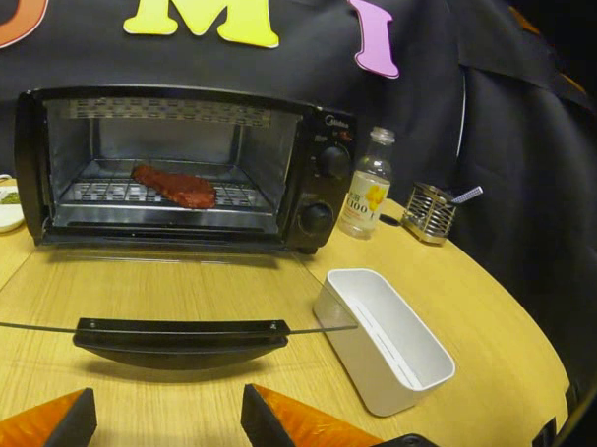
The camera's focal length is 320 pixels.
The distance from the camera to point column 373, row 445 is 80 mm.
Point column 433, row 205 lies at roughly 534 mm from the camera.
Depth comparison of point column 249, row 263 and point column 169, row 315: the farther is point column 249, row 263.
From the viewpoint of this photo, point column 48, row 305 is 189 mm away.
